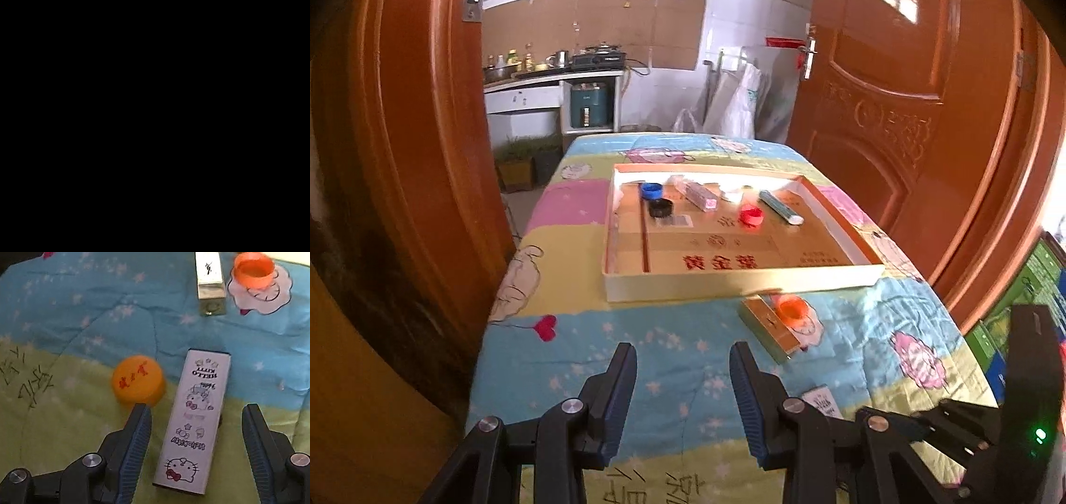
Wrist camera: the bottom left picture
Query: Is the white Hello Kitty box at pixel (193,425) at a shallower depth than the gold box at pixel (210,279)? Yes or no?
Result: yes
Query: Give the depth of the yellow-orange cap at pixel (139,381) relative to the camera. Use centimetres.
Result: 14.2 cm
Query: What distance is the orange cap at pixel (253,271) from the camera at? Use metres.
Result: 0.166 m
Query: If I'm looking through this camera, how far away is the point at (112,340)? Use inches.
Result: 6.8 in
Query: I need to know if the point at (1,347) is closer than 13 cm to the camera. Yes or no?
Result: no
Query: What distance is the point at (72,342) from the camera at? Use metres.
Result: 0.178 m
